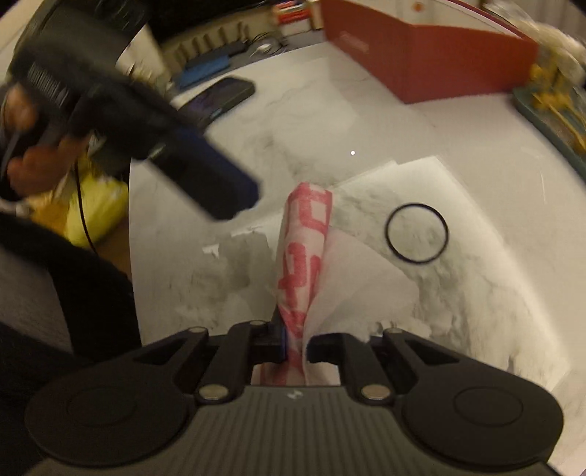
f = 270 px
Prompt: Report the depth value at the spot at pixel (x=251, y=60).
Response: roughly 46.5 inches

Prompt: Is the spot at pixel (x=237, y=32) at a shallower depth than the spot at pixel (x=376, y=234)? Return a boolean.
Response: false

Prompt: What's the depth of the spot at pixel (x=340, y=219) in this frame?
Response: roughly 9.0 inches

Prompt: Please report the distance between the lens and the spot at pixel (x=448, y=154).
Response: roughly 9.4 inches

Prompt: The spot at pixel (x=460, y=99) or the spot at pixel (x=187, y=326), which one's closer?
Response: the spot at pixel (x=187, y=326)

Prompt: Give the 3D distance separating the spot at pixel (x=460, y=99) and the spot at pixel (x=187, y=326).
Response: roughly 16.4 inches

